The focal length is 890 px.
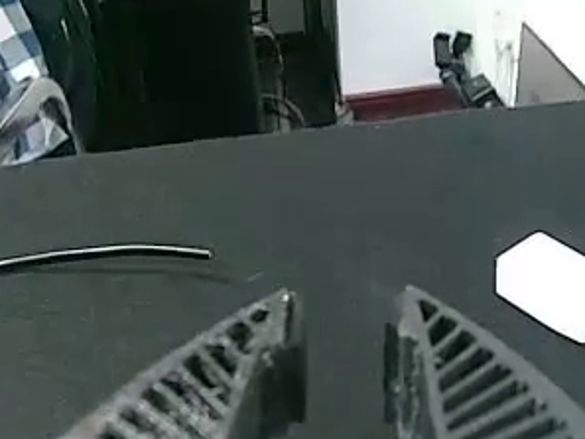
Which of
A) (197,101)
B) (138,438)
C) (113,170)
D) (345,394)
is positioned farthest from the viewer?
(197,101)

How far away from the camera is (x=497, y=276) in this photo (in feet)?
1.203

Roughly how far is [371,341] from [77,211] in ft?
0.562

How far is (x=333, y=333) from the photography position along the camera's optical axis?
1.165 feet

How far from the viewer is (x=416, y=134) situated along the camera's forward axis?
0.455m

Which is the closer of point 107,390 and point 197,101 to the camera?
point 107,390

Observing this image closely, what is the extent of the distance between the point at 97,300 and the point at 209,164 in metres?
0.102

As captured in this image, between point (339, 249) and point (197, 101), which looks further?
point (197, 101)

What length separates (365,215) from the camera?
1.347 feet

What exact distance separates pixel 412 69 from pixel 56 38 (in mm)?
864

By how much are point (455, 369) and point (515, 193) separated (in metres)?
0.309

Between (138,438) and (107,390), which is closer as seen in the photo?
(138,438)

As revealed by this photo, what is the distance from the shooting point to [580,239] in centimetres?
37.9

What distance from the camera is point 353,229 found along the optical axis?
0.404 m

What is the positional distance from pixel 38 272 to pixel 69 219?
0.122 ft

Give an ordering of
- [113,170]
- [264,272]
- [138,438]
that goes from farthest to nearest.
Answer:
[113,170]
[264,272]
[138,438]

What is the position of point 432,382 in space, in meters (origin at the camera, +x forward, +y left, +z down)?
(0.108, -0.017, 0.020)

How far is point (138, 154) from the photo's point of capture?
47.6 cm

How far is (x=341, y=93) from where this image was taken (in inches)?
73.82

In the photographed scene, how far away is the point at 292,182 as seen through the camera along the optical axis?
0.438 metres

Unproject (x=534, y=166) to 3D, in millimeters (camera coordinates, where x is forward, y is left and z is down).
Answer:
(422, -116, -25)

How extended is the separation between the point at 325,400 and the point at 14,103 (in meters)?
0.699

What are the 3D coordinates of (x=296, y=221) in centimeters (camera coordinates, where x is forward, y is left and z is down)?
(41.3, -0.2, 0.1)
